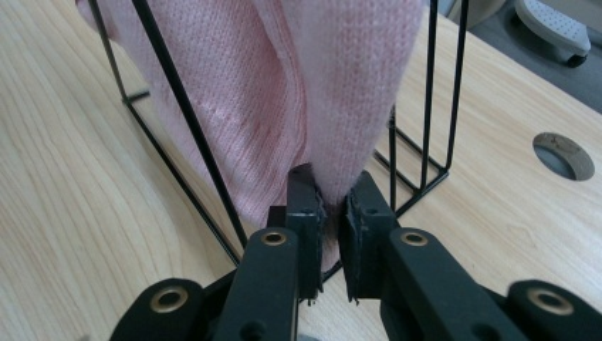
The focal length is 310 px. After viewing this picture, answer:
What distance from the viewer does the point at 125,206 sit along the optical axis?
189mm

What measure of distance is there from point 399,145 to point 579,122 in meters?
0.185

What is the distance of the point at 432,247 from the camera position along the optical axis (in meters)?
0.066

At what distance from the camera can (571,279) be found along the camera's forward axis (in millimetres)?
196

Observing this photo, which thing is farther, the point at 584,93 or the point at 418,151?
the point at 584,93

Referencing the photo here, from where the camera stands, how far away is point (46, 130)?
0.694ft

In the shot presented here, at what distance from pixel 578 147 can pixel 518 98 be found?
63 mm

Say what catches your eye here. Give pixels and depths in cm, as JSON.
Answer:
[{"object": "table", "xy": [564, 155], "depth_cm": 26.3}]

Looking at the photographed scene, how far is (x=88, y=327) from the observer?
152 millimetres

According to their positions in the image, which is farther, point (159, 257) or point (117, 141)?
point (117, 141)

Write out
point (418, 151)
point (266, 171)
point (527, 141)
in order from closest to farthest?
1. point (266, 171)
2. point (418, 151)
3. point (527, 141)

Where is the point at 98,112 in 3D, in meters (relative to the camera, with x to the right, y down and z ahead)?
(-0.148, -0.042, 0.224)

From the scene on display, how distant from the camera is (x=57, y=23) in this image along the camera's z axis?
271 millimetres

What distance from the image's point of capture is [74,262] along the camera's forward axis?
0.551ft

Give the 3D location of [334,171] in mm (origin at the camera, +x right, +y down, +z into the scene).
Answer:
(9, 0, 84)

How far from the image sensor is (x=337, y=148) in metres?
0.079

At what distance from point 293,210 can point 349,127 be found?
0.026m
